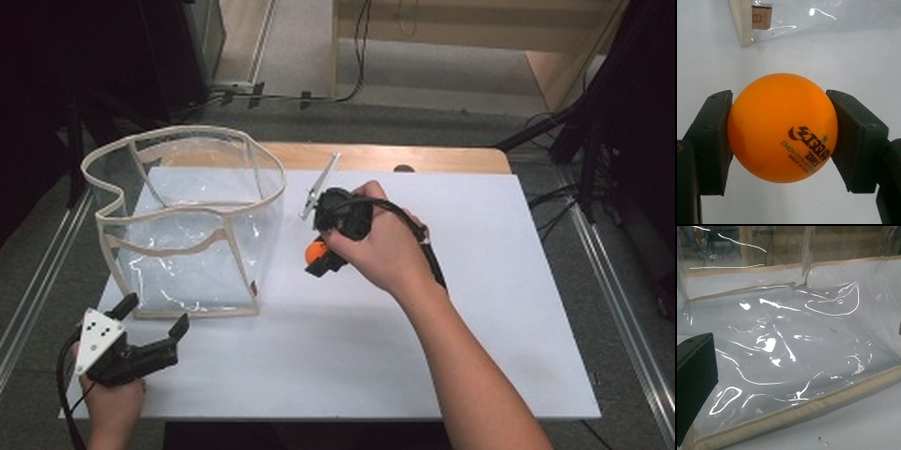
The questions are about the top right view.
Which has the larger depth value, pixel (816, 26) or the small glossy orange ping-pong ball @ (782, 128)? Pixel (816, 26)
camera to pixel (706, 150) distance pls About 75 mm
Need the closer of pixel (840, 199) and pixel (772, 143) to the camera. Pixel (772, 143)
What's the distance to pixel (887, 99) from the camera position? About 244 mm
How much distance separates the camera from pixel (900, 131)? About 241 mm
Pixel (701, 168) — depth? About 76 mm
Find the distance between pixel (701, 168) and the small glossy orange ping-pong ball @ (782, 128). About 31 mm
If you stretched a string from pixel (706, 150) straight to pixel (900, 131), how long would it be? About 214 mm
